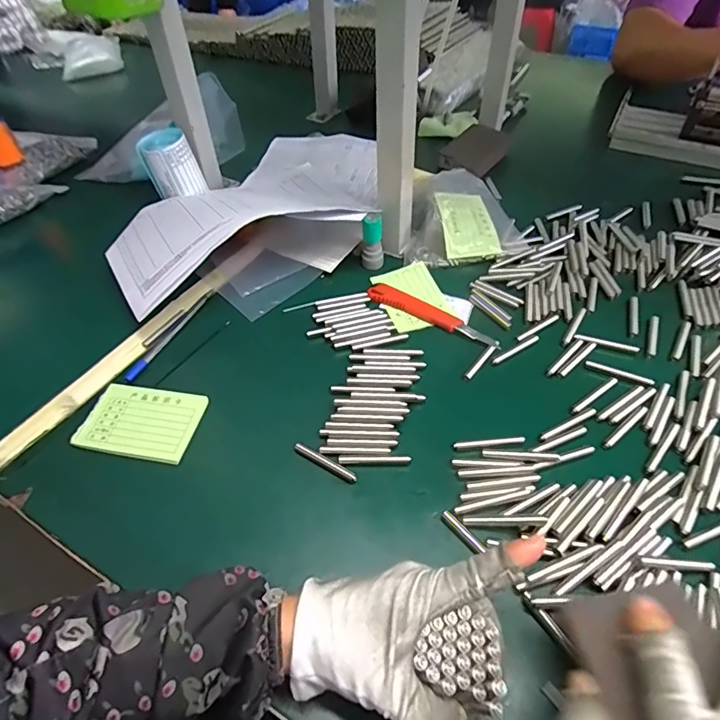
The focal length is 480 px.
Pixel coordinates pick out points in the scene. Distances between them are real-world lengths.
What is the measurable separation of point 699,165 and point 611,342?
428 mm

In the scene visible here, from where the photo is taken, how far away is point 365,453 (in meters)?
0.395

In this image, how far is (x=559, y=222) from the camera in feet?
2.030

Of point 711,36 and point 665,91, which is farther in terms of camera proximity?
point 665,91

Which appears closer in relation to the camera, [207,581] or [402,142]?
[207,581]

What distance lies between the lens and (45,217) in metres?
0.735

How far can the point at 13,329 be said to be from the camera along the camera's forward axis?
1247mm

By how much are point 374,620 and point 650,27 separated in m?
1.056

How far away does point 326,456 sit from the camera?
0.392m

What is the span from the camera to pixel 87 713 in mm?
237

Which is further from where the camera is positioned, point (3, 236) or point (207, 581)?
point (3, 236)

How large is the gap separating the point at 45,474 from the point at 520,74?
1.093m

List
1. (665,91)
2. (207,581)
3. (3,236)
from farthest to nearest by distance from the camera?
(665,91), (3,236), (207,581)

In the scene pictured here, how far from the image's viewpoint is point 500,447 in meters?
0.395

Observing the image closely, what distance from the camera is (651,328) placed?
48.7 cm

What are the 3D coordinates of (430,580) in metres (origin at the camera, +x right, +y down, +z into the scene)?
(0.038, 0.120, 0.262)

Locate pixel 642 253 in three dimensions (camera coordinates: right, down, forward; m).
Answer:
(0.331, -0.125, 0.561)

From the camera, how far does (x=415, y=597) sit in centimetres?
25.8

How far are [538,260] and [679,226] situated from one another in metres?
0.210

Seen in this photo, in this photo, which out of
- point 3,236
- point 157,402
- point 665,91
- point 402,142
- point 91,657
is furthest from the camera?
point 665,91

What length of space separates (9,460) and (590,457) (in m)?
0.488

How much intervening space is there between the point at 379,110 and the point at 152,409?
1.170 ft

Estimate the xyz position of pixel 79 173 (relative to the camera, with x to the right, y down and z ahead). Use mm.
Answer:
(-461, -306, 785)
